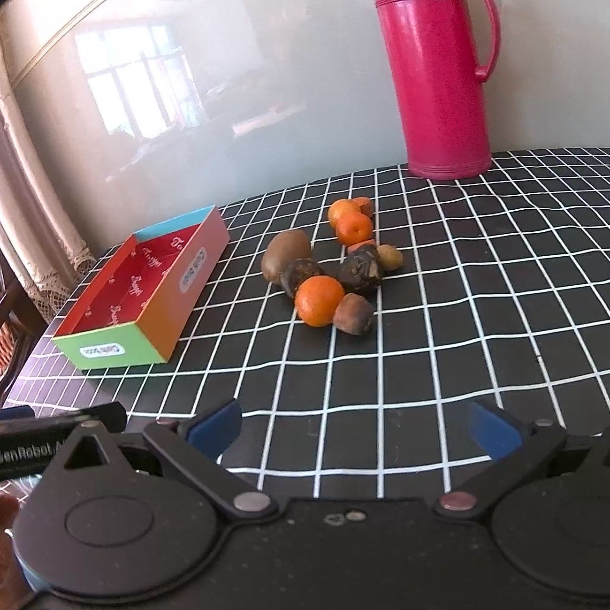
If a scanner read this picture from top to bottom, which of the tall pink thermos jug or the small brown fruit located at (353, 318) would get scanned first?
the tall pink thermos jug
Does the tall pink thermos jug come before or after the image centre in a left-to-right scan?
after
